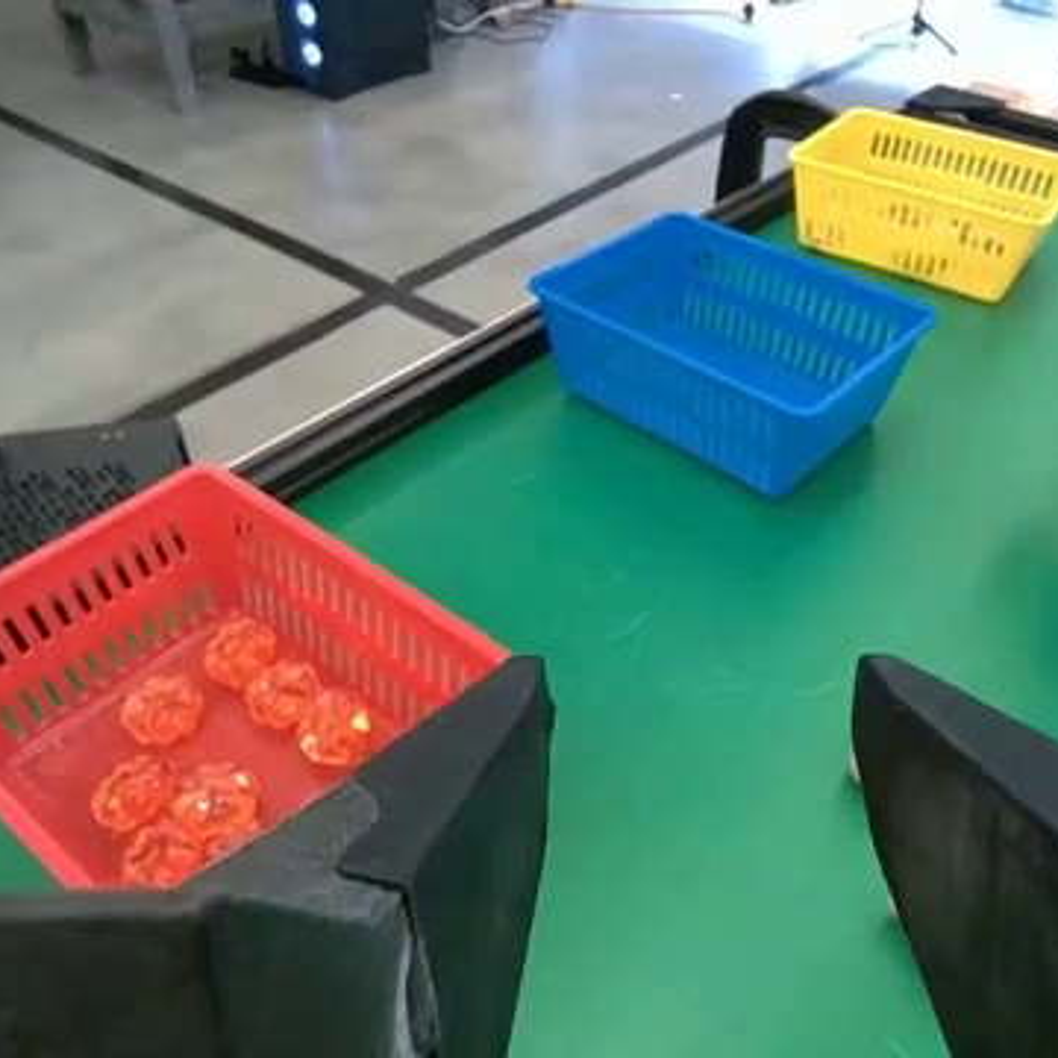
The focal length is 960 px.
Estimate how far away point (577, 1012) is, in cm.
25.1
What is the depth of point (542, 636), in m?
0.356
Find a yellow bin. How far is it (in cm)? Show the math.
Position in the image: (930, 201)
Edges: (796, 172), (1044, 232)
Size in pixels = √((1044 - 796)² + (232 - 172)²) = 255 px
True size ≈ 14.4 cm
Distance = focal length · true size / size in pixels = 960 · 14.4 / 255 = 54.2 cm
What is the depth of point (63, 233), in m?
2.090
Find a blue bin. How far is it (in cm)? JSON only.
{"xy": [727, 342], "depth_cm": 50.7}
